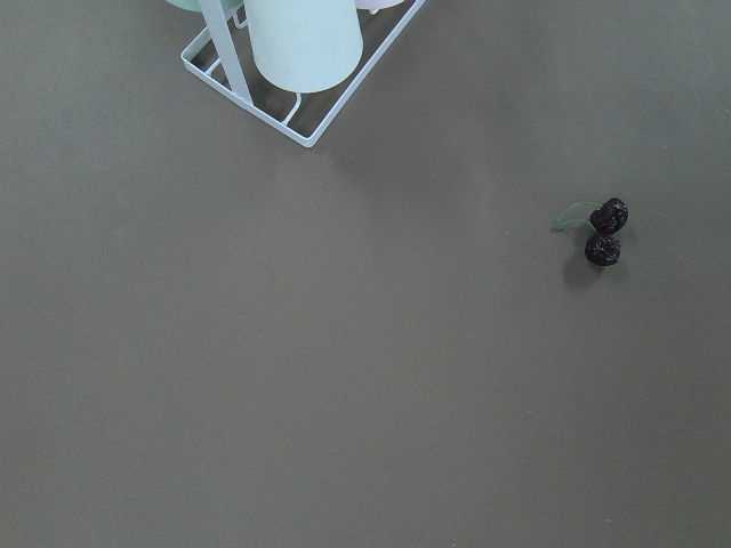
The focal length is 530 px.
> What distance is the white cup rack at (234,66) from the camera at? Answer in centimeters. No need to be exact. Write numbers in words.
forty centimetres
> Estimate depth: the spot at (498,383). Answer in centimeters. No need to be exact. Write numbers in words.
forty centimetres
> the depth at the spot at (290,352)? Answer in centimeters. No need to be exact. Write numbers in words.
forty centimetres
> From the white cup rack at (234,66), how far is the spot at (521,371)? Answer in centimeters. No need to be exact. Write numbers in words.
thirty-one centimetres
